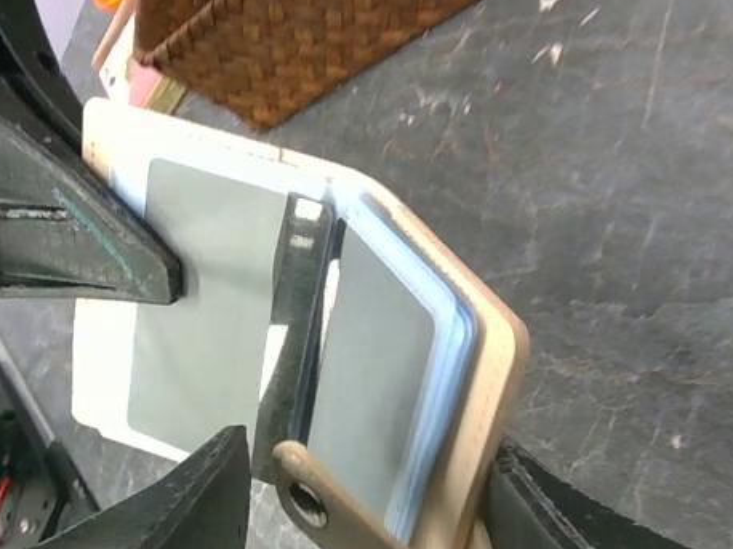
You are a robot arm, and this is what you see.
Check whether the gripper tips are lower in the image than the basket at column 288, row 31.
yes

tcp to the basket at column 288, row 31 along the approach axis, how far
~9.3 inches

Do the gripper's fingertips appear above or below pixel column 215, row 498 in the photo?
above

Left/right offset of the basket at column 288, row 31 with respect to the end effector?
1.4 inches to the left

